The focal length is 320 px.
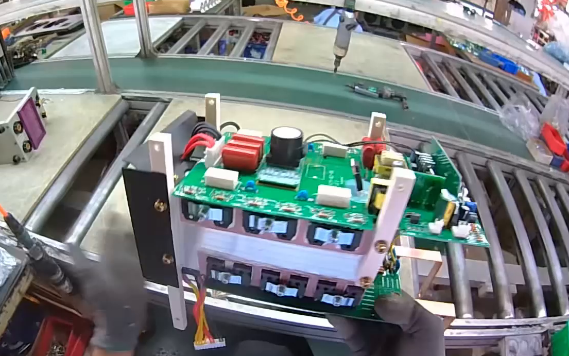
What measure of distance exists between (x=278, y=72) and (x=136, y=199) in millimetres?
1070

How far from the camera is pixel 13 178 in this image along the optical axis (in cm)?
65.1

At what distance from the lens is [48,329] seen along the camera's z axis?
26.63 inches

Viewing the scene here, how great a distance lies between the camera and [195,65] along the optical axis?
4.010 ft

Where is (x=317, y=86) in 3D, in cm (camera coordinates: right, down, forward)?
(13.0, -33.1, 112.7)

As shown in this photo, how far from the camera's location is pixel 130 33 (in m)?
1.249

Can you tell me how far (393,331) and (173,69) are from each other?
4.055ft

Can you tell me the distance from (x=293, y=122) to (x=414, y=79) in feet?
2.647

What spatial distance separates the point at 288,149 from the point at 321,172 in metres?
0.036

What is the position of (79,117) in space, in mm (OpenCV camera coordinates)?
(-678, -215, 888)

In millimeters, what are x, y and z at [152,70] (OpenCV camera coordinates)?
(-533, -459, 1190)

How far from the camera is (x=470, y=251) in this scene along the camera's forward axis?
1.502 metres

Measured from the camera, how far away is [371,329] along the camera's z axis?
25.0 centimetres

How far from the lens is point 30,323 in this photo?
637 millimetres

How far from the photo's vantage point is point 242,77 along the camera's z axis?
3.788 feet

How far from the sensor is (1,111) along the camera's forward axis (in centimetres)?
84.1

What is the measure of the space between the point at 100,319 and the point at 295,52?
1.313 m
